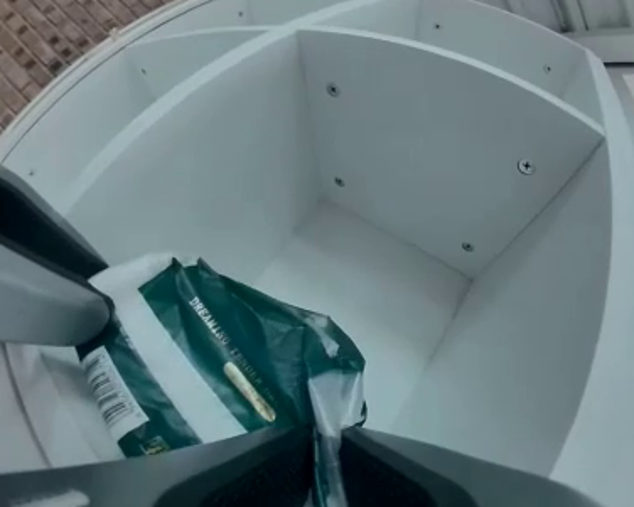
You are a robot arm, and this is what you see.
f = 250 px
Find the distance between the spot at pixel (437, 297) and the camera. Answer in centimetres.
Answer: 30.3 cm
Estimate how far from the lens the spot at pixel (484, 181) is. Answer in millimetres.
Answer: 203 mm
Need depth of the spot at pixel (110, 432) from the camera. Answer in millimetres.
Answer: 84 mm
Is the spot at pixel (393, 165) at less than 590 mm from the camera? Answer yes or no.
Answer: Yes
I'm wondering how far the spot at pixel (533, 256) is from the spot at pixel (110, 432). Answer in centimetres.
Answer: 28.1 cm
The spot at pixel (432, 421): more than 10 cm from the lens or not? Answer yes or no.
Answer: Yes
